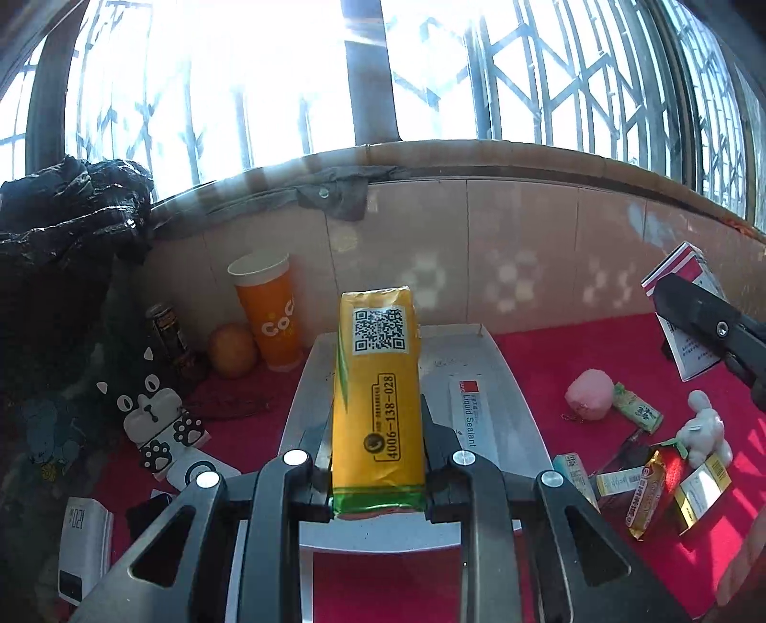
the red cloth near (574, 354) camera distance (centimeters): 39
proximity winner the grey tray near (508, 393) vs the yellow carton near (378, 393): yellow carton
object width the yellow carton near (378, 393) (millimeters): 25
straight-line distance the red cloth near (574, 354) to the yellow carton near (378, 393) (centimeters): 45
